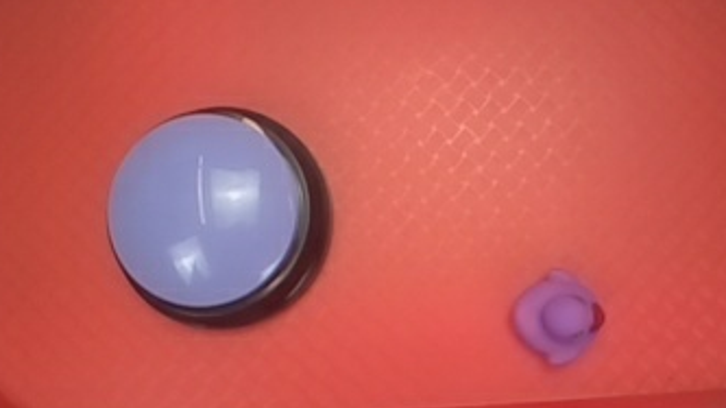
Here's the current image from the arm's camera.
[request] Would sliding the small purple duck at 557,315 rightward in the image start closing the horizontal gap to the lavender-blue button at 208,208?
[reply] No
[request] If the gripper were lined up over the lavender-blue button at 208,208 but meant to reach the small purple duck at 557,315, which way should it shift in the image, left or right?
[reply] Right
